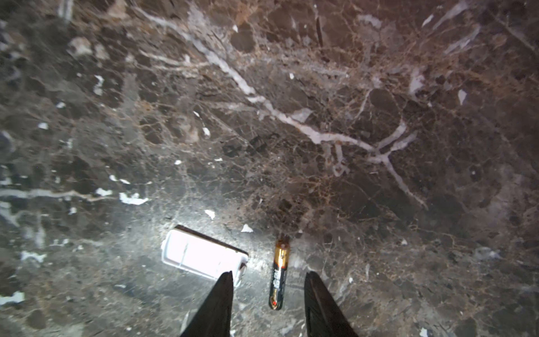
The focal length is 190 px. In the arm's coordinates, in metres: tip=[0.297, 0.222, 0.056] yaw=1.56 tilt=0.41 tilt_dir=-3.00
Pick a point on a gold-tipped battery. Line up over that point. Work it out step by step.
Gold-tipped battery: pixel (281, 245)
Going straight down, the gripper lands at: (269, 244)
Gap right in the image ≈ 0.009 m
Gap up in the image ≈ 0.001 m
Image right, in the arm's axes = (cos(yaw), sin(yaw)) = (cos(1.56), sin(1.56)) = (0.011, 1.000)
Image up, in the arm's axes = (-sin(yaw), cos(yaw)) = (-1.000, 0.011)
Move = gap right · image right + gap up · image up = 0.009 · (0.011, 1.000) + 0.001 · (-1.000, 0.011) = (-0.001, 0.009) m
Target = tip + move = (0.297, 0.222) + (-0.001, 0.009) = (0.296, 0.231) m
Length of the move = √((-0.001)² + 0.009²) = 0.009 m
Already lined up (within 0.02 m)? 0.009 < 0.02, so yes
